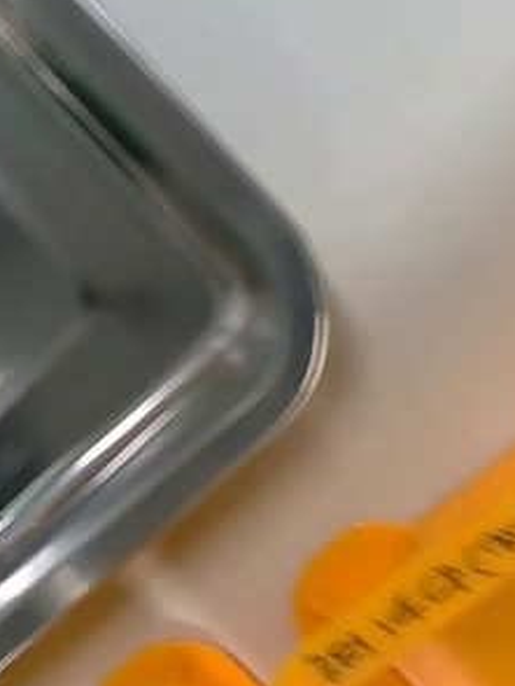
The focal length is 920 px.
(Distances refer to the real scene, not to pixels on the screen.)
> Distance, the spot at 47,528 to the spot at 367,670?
I'd say 10.8 cm.
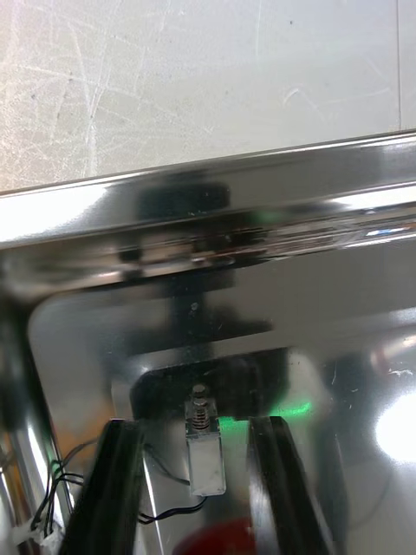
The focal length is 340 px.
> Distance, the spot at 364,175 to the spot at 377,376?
I'd say 7.5 cm.
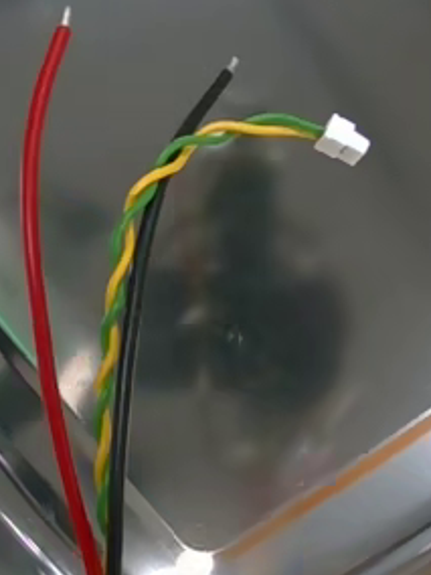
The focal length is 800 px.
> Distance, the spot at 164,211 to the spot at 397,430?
I'd say 8.7 cm.
